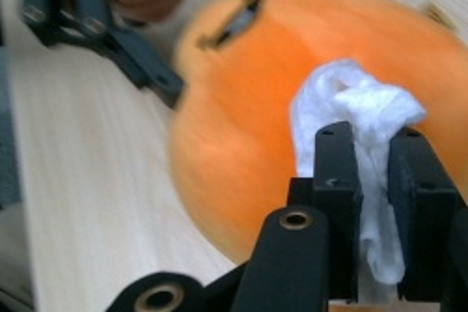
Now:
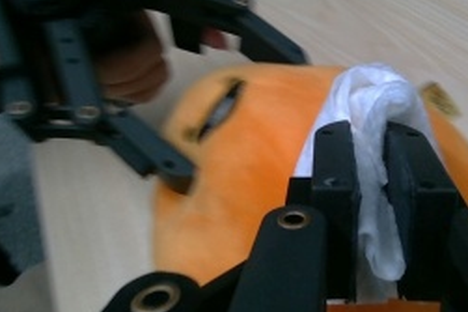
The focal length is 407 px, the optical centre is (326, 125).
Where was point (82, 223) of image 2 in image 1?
[58, 166]
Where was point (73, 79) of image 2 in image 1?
moved
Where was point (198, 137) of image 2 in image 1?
moved
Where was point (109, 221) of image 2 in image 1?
[84, 167]
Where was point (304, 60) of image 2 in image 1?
moved
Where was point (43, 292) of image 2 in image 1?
[20, 232]
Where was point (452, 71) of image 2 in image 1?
hidden
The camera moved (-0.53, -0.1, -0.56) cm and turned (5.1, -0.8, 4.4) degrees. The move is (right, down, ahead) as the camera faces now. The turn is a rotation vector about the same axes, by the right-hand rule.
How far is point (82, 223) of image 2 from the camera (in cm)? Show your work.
Match in image 1: (58, 166)
Lens distortion: small
Corrected for the turn = (58, 166) rotated by (-5.1, 0.8, -4.4) degrees = (67, 223)
Disparity in x = 67 - 82 = -15 px
Pixels from centre = 67 - 326 = -259 px
Depth = (focal length * move right - pixels from centre * move ahead) / disparity = (407 * (-0.53) - (-259) * (-0.56)) / (-15) = (-215.71 - 145.04) / (-15) = -360.75 / (-15) = 24.1 cm
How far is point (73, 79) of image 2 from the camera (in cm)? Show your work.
Match in image 1: it moved, so can't triangulate
Depth by eye ≈ 15.0 cm
